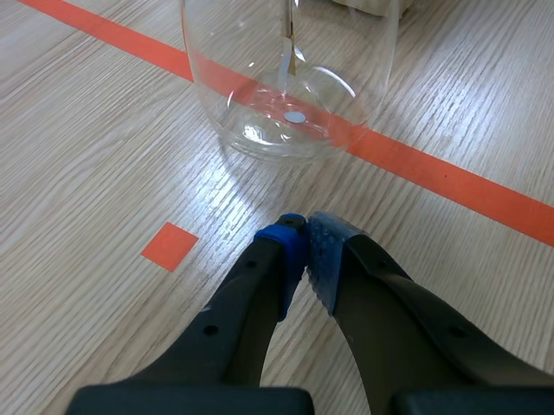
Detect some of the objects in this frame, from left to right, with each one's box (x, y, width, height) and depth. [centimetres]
beige object: [0, 0, 554, 415], 17.3 cm
clear plastic cup: [183, 0, 216, 163], 20.8 cm

